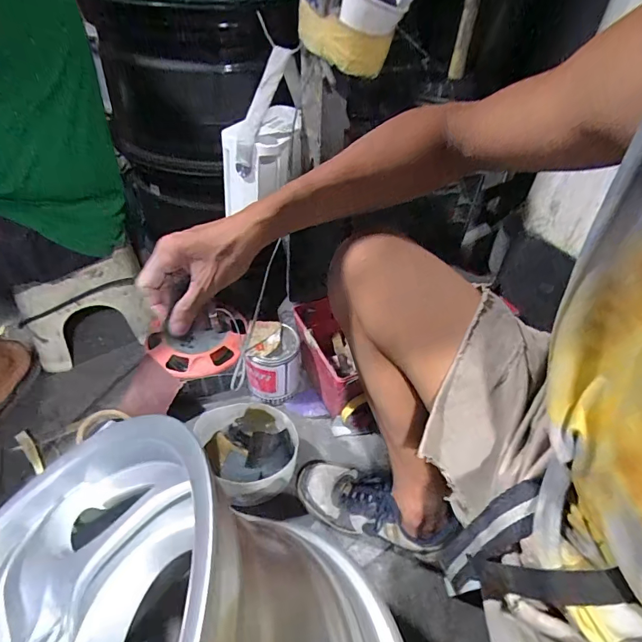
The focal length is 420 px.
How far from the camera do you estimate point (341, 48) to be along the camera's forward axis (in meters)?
0.537

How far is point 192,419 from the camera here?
0.773 meters

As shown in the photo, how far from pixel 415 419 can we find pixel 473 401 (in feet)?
0.335

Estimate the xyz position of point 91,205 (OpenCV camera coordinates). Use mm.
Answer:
(-368, -184, 674)

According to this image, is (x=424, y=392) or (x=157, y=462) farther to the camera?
(x=424, y=392)

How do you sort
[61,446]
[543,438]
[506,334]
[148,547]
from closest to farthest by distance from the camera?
[148,547] → [543,438] → [506,334] → [61,446]

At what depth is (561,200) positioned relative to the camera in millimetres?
672

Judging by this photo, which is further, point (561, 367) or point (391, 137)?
point (391, 137)

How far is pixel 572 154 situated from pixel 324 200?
21.3 centimetres

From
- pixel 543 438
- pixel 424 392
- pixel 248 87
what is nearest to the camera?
pixel 543 438

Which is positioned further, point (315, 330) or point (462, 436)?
point (315, 330)

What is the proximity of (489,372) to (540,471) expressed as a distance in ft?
0.334

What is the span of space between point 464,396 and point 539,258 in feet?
1.512

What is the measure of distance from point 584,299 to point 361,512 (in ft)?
1.522

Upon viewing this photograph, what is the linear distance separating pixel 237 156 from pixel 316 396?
1.527 feet

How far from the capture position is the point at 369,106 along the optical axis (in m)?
1.019

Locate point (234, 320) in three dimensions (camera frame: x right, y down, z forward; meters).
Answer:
(-0.173, -0.002, 0.841)

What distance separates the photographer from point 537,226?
72.7 centimetres

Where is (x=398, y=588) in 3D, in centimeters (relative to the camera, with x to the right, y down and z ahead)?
(11.1, 38.4, 60.4)

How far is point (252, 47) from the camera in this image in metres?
0.711

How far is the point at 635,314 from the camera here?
0.891 feet

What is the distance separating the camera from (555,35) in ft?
3.110

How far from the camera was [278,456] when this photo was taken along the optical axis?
2.319ft
